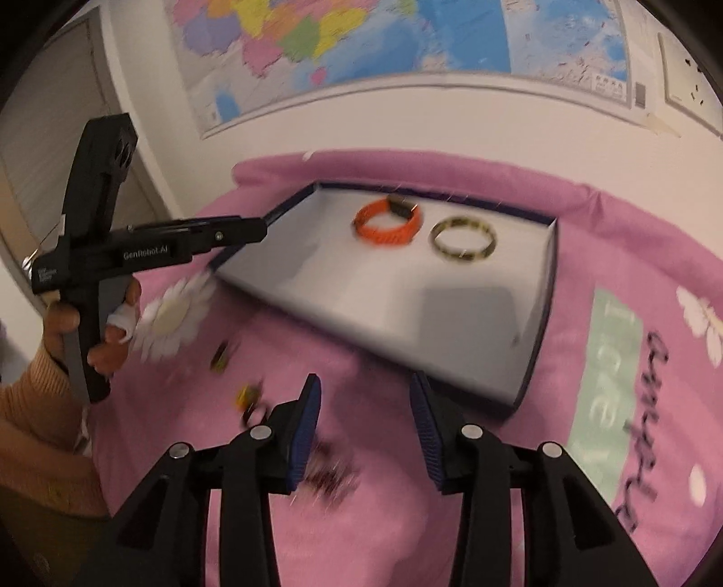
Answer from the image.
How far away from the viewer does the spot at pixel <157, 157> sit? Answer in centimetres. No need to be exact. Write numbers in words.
Eighty-nine centimetres.
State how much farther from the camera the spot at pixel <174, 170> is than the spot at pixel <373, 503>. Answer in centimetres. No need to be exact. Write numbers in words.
Seventy-five centimetres.
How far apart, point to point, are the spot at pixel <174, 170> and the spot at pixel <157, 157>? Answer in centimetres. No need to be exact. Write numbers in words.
Twenty-two centimetres.
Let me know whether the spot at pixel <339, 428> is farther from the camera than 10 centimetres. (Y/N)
Y.
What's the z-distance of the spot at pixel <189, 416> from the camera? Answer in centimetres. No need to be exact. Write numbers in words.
Eighteen centimetres.
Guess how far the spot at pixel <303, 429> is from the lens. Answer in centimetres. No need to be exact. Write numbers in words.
Eight centimetres.
